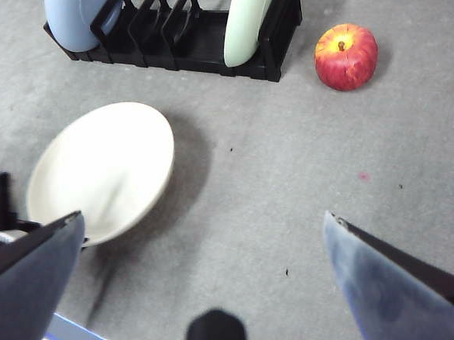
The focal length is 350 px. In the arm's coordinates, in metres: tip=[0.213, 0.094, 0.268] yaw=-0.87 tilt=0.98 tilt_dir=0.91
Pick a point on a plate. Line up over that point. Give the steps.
Plate: pixel (105, 169)
Where the gripper would land: (286, 318)
Error right in the picture ~ -0.217 m
Error up in the picture ~ 0.186 m
Picture right, in the arm's axes = (cos(yaw), sin(yaw)) = (cos(-0.87), sin(-0.87)) = (0.645, -0.764)
Picture up, in the arm's axes = (-sin(yaw), cos(yaw)) = (0.764, 0.645)
Move = error right * picture right + error up * picture up = -0.217 * (0.645, -0.764) + 0.186 * (0.764, 0.645) = (0.002, 0.286) m
New position = tip + move = (0.213, 0.094) + (0.002, 0.286) = (0.215, 0.380) m
Length of the move = sqrt(0.002**2 + 0.286**2) = 0.286 m
Lined up already (within 0.02 m)? 0.286 >= 0.02, so no
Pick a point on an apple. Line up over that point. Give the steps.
Apple: pixel (346, 51)
Where the gripper would land: (286, 318)
Error right in the picture ~ 0.102 m
Error up in the picture ~ 0.261 m
Picture right, in the arm's axes = (cos(yaw), sin(yaw)) = (cos(-0.87), sin(-0.87)) = (0.645, -0.764)
Picture up, in the arm's axes = (-sin(yaw), cos(yaw)) = (0.764, 0.645)
Move = error right * picture right + error up * picture up = 0.102 * (0.645, -0.764) + 0.261 * (0.764, 0.645) = (0.265, 0.090) m
New position = tip + move = (0.213, 0.094) + (0.265, 0.090) = (0.478, 0.184) m
Length of the move = sqrt(0.265**2 + 0.090**2) = 0.280 m
Lined up already (within 0.02 m)? 0.280 >= 0.02, so no
